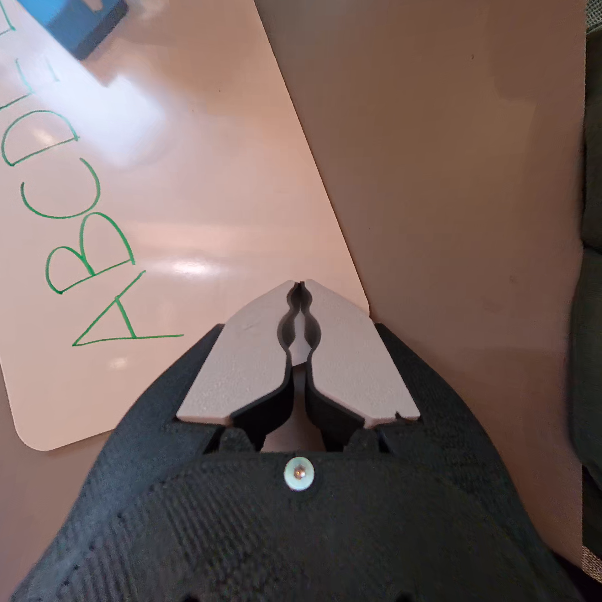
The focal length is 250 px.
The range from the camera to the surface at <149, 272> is 158 mm.
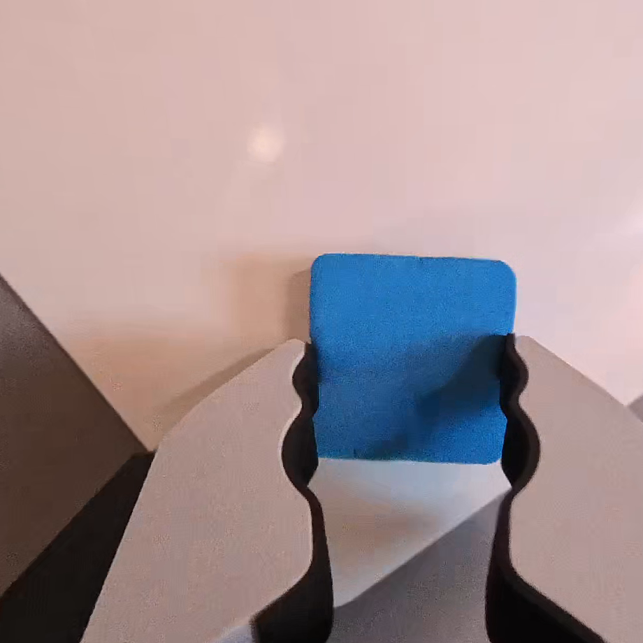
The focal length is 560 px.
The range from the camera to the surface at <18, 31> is 170 mm.
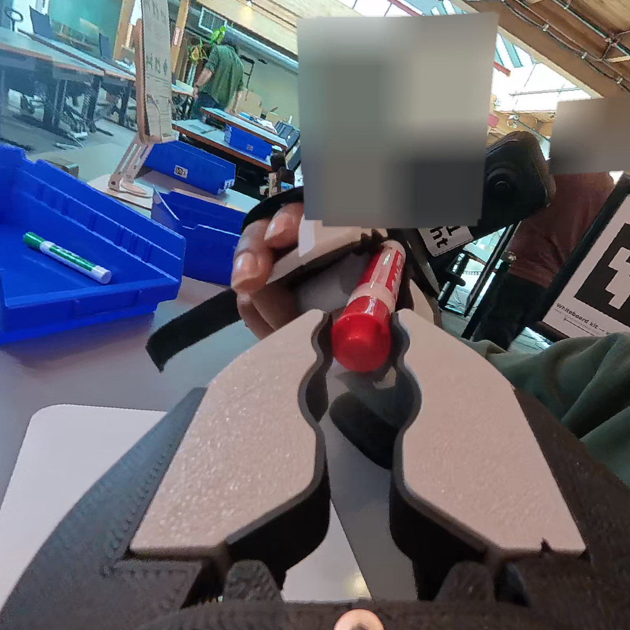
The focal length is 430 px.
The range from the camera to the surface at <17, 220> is 653 mm.
